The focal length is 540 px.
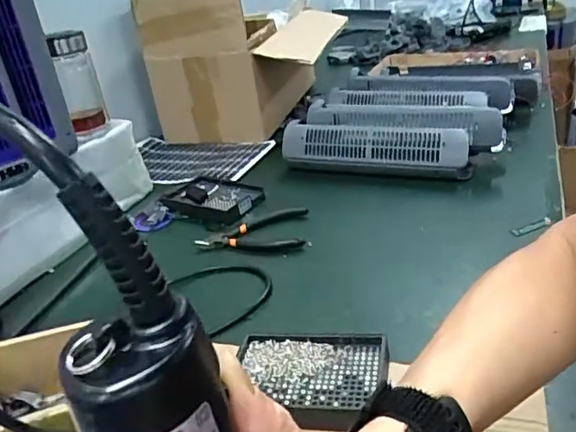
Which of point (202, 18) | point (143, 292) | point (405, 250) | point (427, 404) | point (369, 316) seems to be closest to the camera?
point (143, 292)

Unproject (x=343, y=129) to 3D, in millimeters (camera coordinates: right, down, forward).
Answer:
(89, -138, 848)

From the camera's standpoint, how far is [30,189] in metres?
0.691

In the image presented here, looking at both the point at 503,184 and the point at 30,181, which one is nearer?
the point at 30,181

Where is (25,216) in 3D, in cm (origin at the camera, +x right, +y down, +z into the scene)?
(-32.5, -0.1, 68.8)

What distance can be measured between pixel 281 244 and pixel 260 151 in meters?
0.353

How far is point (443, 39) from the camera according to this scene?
1713 millimetres

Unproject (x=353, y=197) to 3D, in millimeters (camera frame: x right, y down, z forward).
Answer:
(99, -28, 795)

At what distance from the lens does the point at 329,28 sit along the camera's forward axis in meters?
1.247

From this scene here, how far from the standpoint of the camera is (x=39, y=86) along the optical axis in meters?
0.693

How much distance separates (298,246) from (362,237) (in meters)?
0.085

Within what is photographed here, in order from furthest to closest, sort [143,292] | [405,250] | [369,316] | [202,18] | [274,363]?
1. [202,18]
2. [405,250]
3. [369,316]
4. [274,363]
5. [143,292]

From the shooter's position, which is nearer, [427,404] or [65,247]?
[427,404]

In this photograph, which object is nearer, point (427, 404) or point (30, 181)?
point (427, 404)

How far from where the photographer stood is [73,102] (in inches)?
32.07

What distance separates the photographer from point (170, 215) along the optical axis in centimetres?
80.3

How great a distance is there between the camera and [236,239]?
2.333 feet

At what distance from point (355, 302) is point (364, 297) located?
0.042 feet

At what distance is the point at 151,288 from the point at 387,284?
0.503m

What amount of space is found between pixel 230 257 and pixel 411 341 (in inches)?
10.08

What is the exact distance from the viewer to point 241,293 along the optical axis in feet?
2.067

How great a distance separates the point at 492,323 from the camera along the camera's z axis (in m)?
0.288

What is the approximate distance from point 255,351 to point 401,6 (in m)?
2.051
